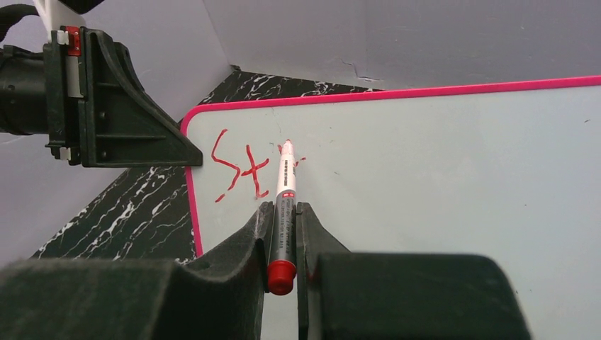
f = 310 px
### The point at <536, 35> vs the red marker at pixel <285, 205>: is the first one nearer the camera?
No.

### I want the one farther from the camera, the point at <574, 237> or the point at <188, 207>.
The point at <188, 207>.

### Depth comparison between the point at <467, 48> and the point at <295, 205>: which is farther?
The point at <467, 48>.

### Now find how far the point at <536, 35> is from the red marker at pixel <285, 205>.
Around 521 mm.

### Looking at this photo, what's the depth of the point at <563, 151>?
Around 201 mm.

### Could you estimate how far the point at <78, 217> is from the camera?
Around 545 mm.

